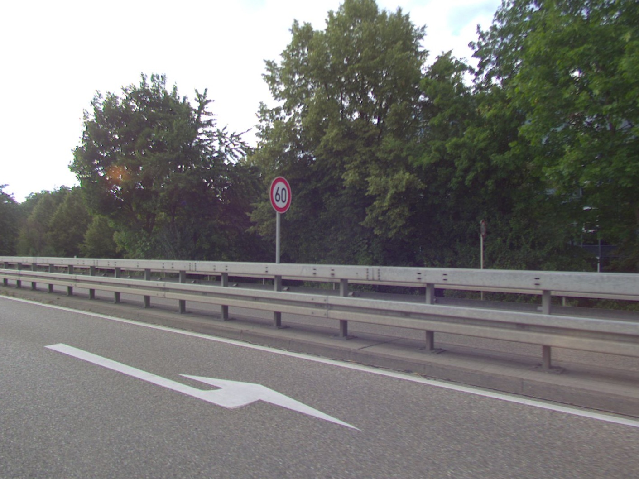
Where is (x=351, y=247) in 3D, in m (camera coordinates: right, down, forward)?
(1.41, 0.36, 20.81)

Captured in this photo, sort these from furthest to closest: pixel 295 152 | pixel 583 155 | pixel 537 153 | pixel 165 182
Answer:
pixel 165 182 → pixel 295 152 → pixel 537 153 → pixel 583 155

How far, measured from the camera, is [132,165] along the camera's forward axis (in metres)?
26.3

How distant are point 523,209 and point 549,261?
7.26ft

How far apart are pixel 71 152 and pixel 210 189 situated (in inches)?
378

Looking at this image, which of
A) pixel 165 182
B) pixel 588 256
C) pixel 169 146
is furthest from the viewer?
pixel 169 146

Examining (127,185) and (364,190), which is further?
(127,185)

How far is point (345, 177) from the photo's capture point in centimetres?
1805

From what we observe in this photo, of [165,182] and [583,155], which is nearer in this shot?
[583,155]

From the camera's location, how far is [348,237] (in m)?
21.4

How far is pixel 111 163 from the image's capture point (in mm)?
27717

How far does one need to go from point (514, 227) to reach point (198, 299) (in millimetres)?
12812

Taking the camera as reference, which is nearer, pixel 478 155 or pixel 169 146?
pixel 478 155

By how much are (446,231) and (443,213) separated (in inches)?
29.1

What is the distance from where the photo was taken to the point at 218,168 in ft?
93.5

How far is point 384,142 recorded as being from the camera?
1809cm

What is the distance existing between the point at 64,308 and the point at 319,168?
1239 cm

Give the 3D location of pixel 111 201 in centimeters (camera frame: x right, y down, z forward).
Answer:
(-1351, -240, 2830)

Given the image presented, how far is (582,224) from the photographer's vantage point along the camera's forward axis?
1611 centimetres

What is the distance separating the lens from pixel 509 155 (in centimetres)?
1684

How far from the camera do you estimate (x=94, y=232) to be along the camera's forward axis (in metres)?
55.6

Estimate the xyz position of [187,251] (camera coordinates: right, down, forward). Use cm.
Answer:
(-808, 75, 2711)

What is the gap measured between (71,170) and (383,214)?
22464 mm
